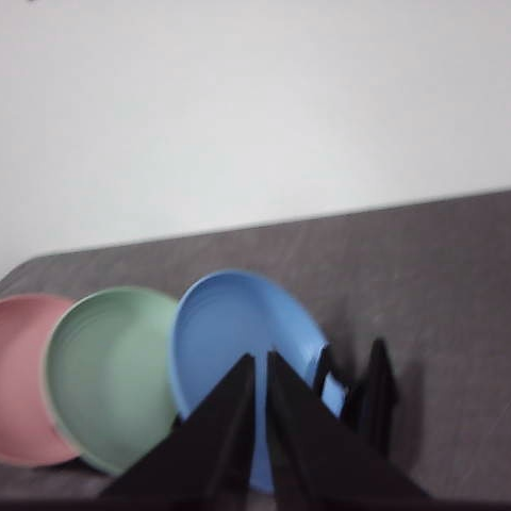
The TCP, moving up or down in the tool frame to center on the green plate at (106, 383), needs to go 0.219 m down.
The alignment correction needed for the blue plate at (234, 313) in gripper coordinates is 0.023 m left and 0.143 m down.
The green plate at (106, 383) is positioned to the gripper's left.
